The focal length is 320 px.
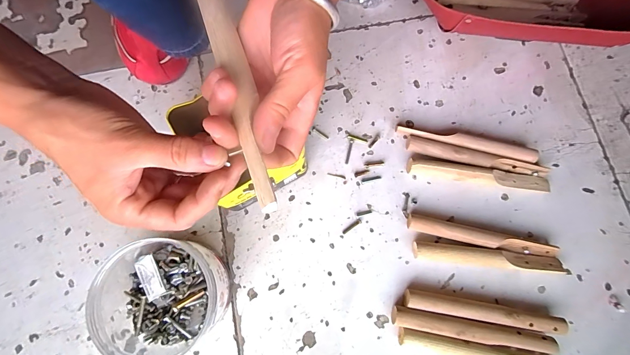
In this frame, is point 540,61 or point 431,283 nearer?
point 431,283

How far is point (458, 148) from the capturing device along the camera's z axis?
39.3 centimetres

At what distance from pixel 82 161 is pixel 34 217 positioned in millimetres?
302

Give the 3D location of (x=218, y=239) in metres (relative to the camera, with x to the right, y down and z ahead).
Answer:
(-0.117, 0.075, 0.386)

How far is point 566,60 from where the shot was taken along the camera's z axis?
1.474ft

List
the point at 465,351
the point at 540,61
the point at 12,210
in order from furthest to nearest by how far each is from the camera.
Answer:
1. the point at 540,61
2. the point at 12,210
3. the point at 465,351

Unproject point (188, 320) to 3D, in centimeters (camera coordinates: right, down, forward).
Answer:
(-14.4, 16.3, 36.1)

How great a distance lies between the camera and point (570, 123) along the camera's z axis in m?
0.430

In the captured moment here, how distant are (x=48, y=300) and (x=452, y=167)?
1.671 feet

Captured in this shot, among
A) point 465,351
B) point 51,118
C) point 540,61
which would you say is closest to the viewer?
point 51,118

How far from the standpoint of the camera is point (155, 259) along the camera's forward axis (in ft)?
1.140

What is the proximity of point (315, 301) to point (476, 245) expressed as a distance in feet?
0.662

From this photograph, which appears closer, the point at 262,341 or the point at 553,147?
the point at 262,341

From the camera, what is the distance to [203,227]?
1.273ft

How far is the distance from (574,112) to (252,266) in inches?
18.80

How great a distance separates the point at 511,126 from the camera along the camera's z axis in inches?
16.72

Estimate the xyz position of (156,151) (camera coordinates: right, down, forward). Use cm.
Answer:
(-9.3, -1.5, 18.4)

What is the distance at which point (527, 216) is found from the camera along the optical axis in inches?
15.62

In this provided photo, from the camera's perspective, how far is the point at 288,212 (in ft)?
1.287

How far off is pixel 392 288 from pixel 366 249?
54 millimetres

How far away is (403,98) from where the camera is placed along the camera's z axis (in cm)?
42.9

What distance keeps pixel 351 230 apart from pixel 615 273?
12.79 inches

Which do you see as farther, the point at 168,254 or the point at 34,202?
the point at 34,202
